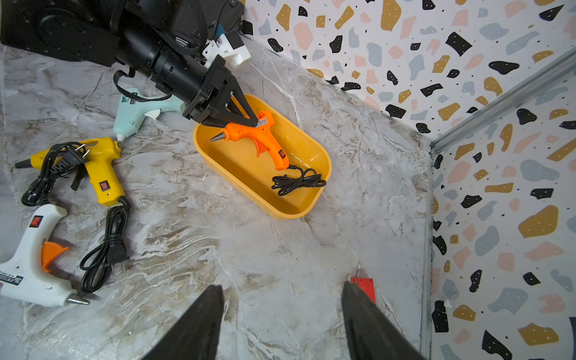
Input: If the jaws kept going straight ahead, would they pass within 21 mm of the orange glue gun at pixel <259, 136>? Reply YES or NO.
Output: NO
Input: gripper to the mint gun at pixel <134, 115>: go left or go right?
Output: left
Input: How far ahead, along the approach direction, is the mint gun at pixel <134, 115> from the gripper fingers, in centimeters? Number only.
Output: 31.9
